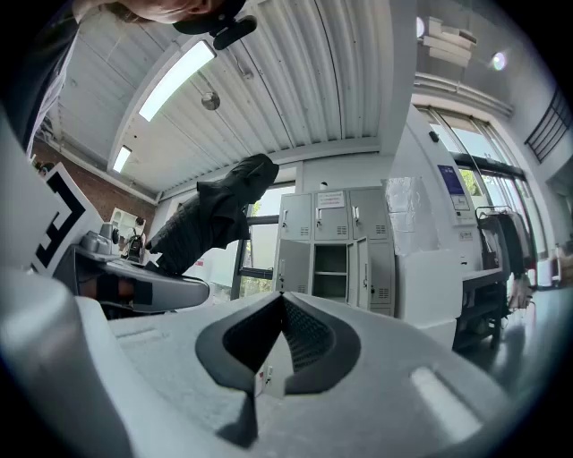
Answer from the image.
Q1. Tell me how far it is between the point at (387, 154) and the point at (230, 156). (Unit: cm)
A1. That's roughly 241.5 centimetres.

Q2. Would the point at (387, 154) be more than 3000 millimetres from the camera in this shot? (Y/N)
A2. N

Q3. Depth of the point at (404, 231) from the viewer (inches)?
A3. The depth is 32.6 inches.

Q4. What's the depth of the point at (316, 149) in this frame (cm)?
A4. Roughly 169.0 centimetres from the viewpoint.

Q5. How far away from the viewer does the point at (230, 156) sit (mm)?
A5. The point at (230, 156) sits about 2097 millimetres away.

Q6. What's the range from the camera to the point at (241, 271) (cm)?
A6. The point at (241, 271) sits about 193.8 centimetres away.

